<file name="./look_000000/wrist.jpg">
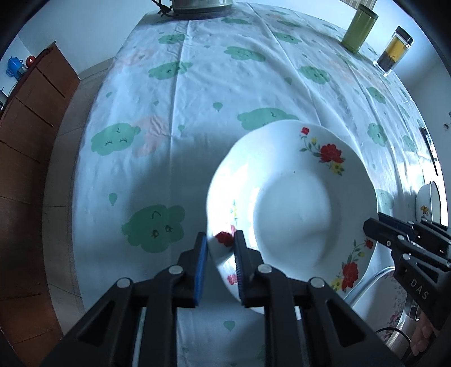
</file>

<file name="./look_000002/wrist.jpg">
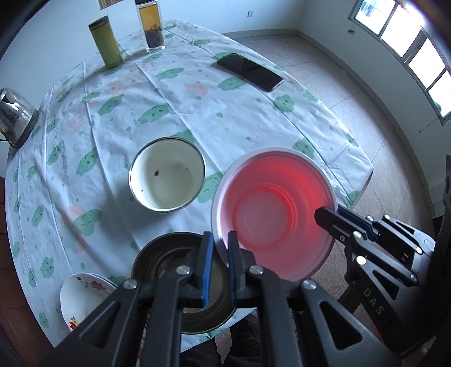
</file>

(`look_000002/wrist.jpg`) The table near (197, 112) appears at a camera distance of 29.6 centimeters.
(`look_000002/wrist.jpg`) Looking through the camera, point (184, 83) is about 31.9 centimeters away.
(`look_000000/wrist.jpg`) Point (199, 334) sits 12.9 centimeters from the camera.
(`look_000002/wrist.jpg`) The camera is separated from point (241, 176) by 14.2 centimeters.
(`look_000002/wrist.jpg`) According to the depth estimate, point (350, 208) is 26.8 centimeters from the camera.
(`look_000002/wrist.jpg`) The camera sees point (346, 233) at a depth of 10.6 centimeters.
